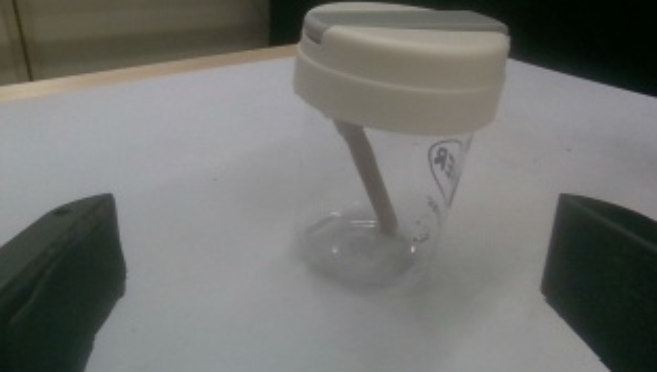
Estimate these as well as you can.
1. Please report the distance between the lens and pixel 126,148.
30.3 centimetres.
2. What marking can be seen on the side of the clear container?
A dark printed logo with lettering
3. Is it more than 6.9 centimetres from the camera to the cup at pixel 391,164? Return a boolean.
True
4. how far is pixel 498,47 from the cup at pixel 391,164 in real life
5.5 centimetres.
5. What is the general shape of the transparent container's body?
Roughly cylindrical
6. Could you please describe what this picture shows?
A transparent cup with a cream-coloured lid and a straw inside stands on a pale table between two dark gripper fingers.
7. Which sits closer to the camera, pixel 334,83 or pixel 276,337, in this frame?
Pixel 334,83.
